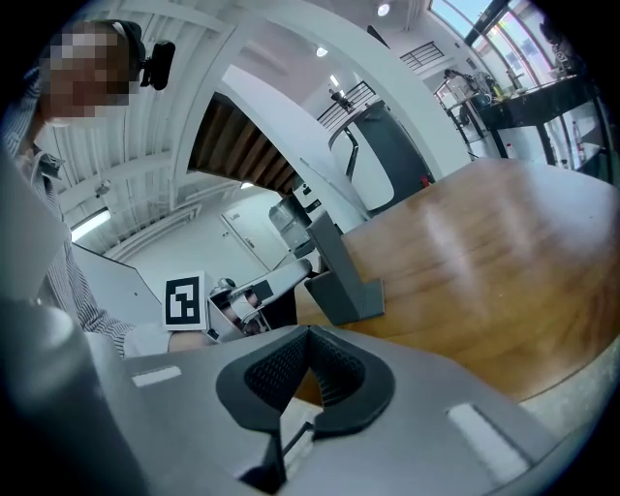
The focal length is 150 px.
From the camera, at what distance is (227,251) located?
3083mm

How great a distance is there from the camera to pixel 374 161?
1.05m

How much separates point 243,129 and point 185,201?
1629mm

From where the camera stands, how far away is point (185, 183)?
5.911 ft

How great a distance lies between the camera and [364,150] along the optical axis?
3.418ft

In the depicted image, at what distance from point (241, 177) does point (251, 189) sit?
192.4 cm

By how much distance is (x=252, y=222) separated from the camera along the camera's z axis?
378.4cm

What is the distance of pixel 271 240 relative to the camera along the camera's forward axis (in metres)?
4.01

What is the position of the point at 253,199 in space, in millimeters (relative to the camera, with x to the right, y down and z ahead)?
(-1703, -1526, 4041)

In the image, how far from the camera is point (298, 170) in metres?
1.15

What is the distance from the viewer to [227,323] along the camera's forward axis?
0.431 feet

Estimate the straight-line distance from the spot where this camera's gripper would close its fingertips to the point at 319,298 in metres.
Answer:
0.10

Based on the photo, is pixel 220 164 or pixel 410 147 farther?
pixel 220 164

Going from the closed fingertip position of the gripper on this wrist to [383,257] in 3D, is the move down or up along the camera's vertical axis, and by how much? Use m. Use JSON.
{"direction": "up", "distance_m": 0.038}

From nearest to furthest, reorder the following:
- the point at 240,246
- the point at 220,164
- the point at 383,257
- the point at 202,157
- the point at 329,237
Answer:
1. the point at 329,237
2. the point at 383,257
3. the point at 202,157
4. the point at 220,164
5. the point at 240,246

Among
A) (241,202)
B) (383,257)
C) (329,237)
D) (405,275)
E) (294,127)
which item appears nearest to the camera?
(329,237)

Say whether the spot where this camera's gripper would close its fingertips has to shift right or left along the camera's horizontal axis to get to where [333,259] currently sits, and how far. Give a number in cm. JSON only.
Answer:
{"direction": "right", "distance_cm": 3.5}

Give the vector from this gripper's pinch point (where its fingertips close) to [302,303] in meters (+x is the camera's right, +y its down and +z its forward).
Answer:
(-0.015, 0.091, 0.275)

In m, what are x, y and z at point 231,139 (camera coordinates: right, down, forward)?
(-1.181, -1.641, 1.705)

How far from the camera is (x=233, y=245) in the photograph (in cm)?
323.7

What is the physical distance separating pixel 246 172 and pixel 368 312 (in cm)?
284.3

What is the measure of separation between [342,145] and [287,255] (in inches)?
133.84

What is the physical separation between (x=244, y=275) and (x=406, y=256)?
3.43 meters

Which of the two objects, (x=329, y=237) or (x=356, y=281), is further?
(x=356, y=281)

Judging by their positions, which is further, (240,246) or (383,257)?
(240,246)

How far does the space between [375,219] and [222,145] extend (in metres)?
2.43

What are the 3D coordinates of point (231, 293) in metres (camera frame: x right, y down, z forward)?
(-0.090, 0.048, 0.151)
